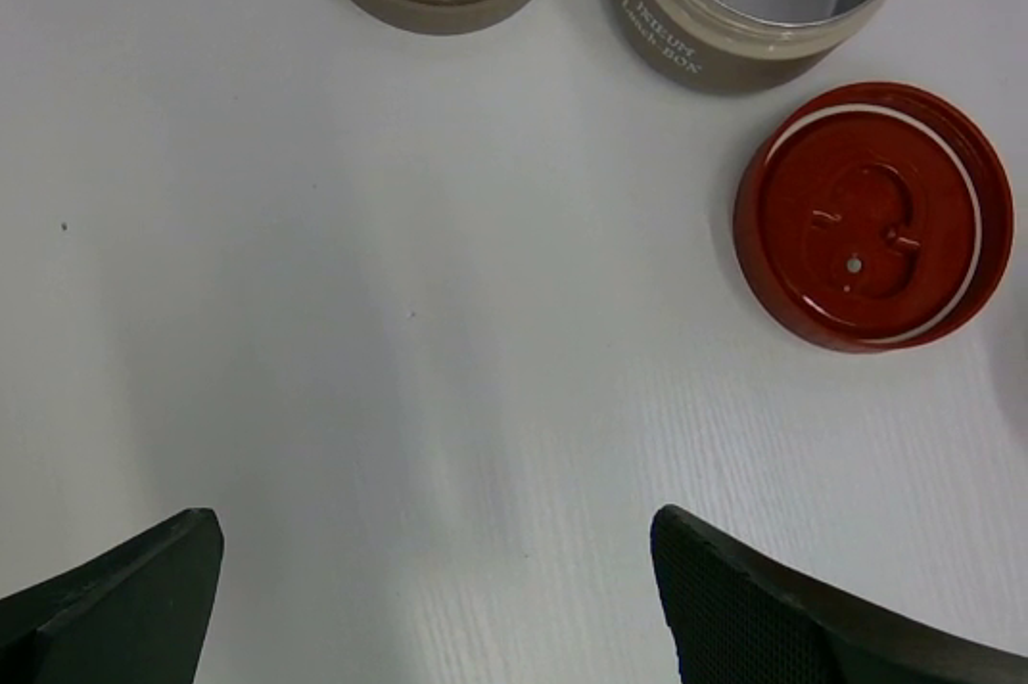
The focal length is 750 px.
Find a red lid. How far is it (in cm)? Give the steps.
Pixel: (871, 213)
Endpoints: (778, 319), (973, 124)
Span in the image = √((973 - 778)² + (319 - 124)²) = 276 px
Actual span ≈ 12.3 cm
Distance = focal length × actual span / span in the image = 750 × 12.3 / 276 = 33.4 cm
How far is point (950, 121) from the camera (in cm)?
32.8
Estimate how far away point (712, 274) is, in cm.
32.9
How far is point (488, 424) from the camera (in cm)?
32.1
